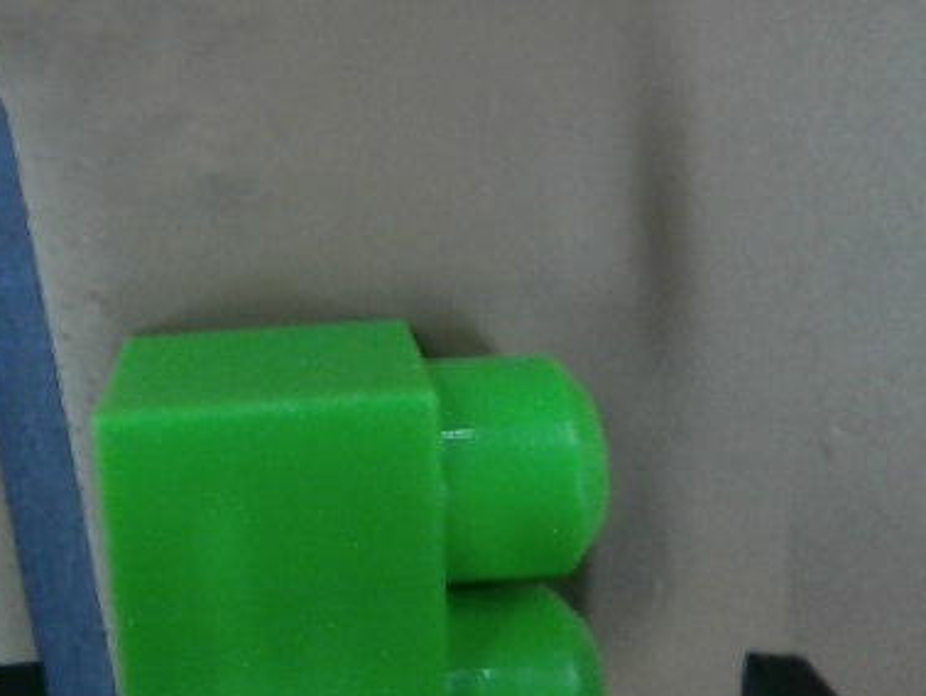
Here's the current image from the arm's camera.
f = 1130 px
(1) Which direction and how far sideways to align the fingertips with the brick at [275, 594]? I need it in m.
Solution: 0.015 m left.
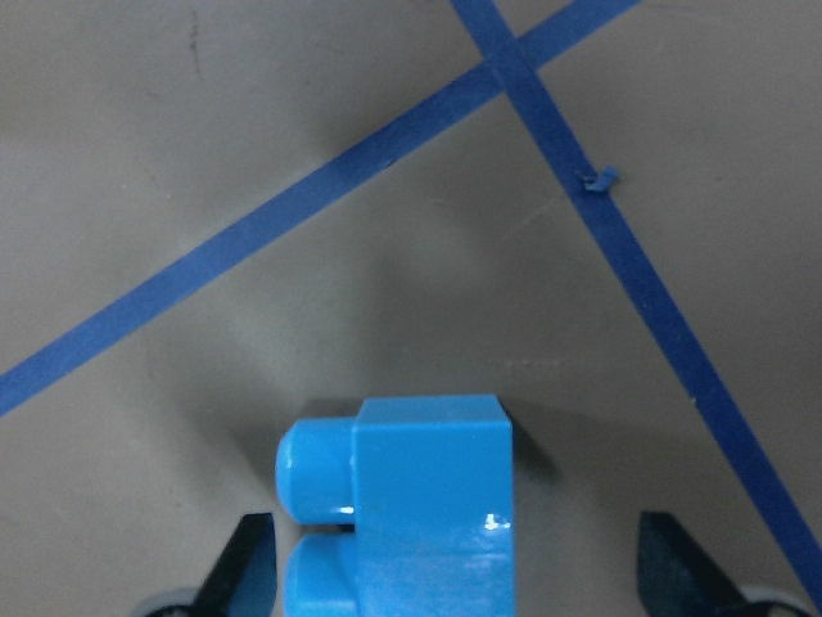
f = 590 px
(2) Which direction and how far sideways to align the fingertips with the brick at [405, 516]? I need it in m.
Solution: 0.015 m left.
